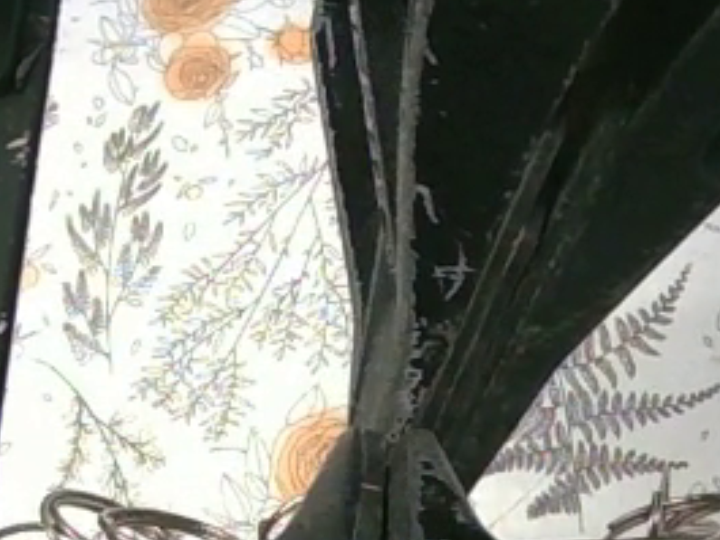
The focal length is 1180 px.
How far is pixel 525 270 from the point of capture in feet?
0.468

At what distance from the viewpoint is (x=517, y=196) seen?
0.441 ft

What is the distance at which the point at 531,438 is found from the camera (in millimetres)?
357

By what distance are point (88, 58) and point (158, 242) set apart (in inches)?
3.86

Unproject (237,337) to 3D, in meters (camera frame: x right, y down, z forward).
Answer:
(-0.041, 0.023, 0.394)

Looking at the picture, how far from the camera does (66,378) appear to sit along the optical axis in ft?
1.307

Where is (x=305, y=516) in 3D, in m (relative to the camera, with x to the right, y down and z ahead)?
(-0.005, 0.024, 0.113)

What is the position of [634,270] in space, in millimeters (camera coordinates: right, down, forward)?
(33, 0, 141)

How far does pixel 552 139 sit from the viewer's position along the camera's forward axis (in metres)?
0.131

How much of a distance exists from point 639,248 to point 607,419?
8.96 inches

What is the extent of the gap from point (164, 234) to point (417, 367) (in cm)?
28.3

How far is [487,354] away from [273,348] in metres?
0.244

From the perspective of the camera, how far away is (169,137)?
44.4 centimetres

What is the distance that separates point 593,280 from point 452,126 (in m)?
0.029

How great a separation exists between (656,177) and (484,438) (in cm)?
4.9

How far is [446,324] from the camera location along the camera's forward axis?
146mm

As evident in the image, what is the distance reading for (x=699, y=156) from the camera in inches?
4.98

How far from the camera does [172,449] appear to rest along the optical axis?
0.377 m
